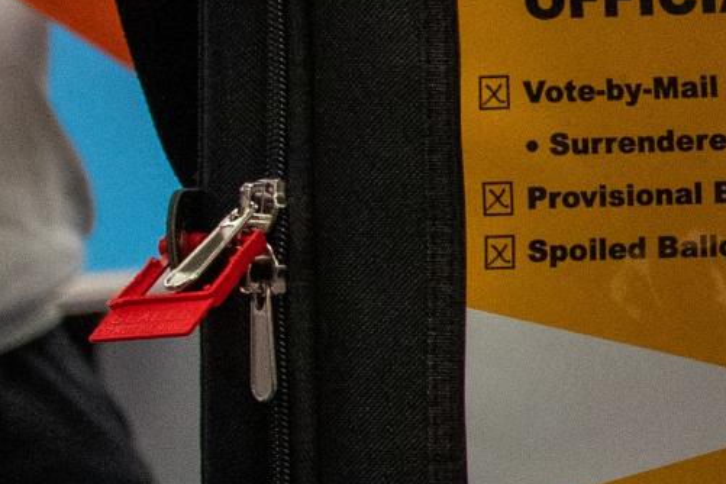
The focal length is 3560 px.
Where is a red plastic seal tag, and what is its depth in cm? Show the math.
Position in the image: (174, 300)
Edge pixels: (93, 341), (265, 241)
Size in the image = √((265 − 93)² + (341 − 241)²) = 199 px
Physical size ≈ 4.9 cm
Distance = focal length × physical size / size in the image = 3560 × 4.9 / 199 = 87.7 cm
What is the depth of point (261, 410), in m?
0.914
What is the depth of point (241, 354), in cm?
91.6
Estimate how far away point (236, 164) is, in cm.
92.0
